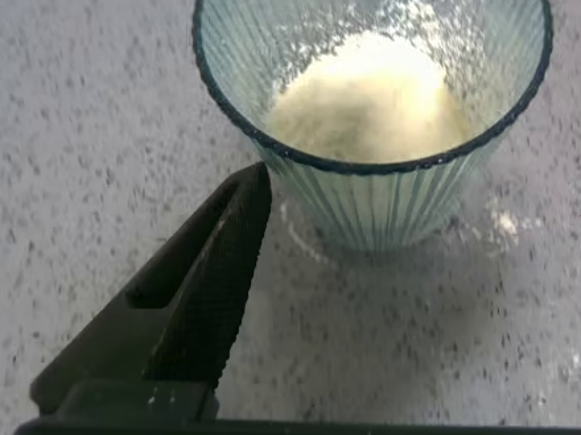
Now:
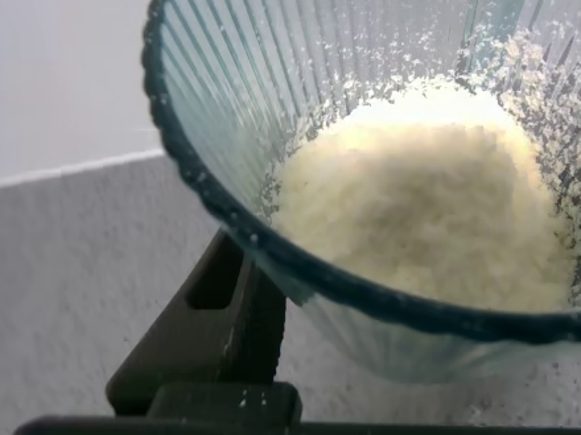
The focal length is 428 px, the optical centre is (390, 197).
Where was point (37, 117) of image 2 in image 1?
out of view
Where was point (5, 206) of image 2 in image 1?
out of view
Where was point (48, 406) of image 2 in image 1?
out of view
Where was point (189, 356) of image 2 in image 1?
on the gripper
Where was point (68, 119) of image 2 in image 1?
out of view
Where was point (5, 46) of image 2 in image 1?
out of view
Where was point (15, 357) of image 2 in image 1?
out of view
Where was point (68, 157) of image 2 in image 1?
out of view
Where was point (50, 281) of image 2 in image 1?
out of view
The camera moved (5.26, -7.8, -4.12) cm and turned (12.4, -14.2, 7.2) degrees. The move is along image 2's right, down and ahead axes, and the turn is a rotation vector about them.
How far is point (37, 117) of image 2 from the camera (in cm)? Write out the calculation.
Match in image 1: out of view, so can't triangulate
Depth ≈ 35.9 cm
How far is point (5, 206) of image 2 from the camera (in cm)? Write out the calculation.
Match in image 1: out of view, so can't triangulate
Depth ≈ 41.6 cm
